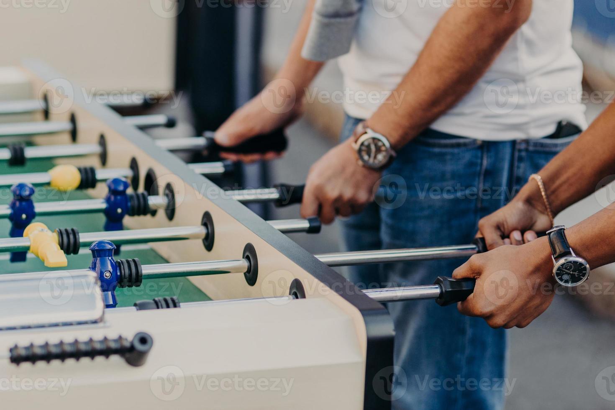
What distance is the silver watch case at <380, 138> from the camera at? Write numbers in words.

Five feet.

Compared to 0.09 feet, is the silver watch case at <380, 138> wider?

Yes.

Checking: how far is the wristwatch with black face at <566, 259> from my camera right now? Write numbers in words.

Four feet.

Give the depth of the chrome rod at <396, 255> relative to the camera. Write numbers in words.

Four feet.

